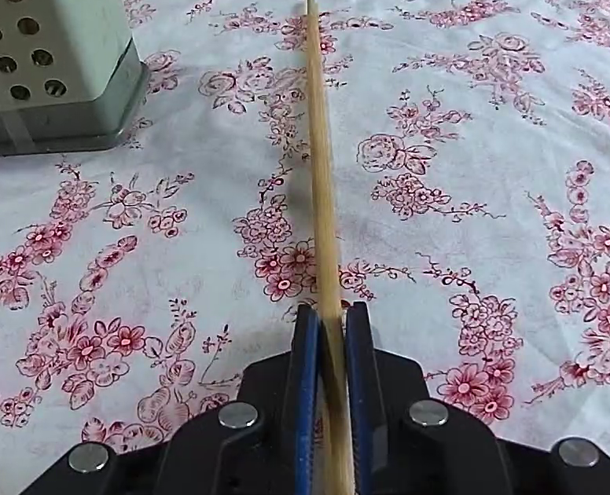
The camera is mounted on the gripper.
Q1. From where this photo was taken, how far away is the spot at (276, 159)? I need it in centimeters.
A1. 17.6 cm

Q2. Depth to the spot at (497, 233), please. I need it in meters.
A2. 0.151 m

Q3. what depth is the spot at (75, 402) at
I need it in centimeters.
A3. 12.5 cm

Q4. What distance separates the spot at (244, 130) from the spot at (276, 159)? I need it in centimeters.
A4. 2.2 cm

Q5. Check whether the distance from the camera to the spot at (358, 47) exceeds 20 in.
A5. No

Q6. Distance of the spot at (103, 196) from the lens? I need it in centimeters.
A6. 17.0 cm

